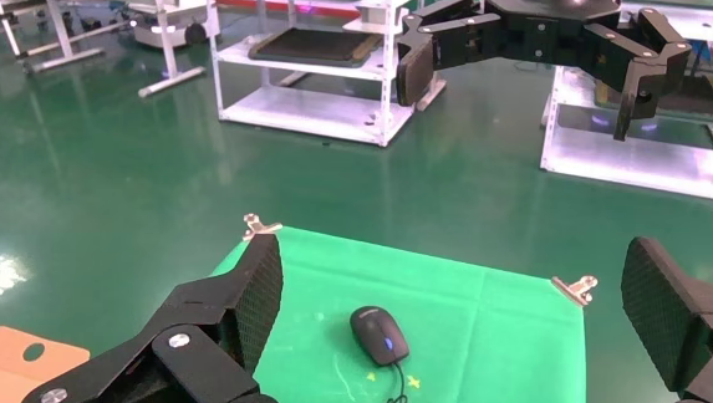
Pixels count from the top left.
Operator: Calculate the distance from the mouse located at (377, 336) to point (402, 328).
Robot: 7 centimetres
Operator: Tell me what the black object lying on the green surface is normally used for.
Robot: Controlling a computer's pointer
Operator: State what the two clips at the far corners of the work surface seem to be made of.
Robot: They seem to be made of shiny metal.
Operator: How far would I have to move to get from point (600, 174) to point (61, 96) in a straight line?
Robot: 306 centimetres
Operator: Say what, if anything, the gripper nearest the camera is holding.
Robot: The gripper is not holding anything; its jaws are open and empty.
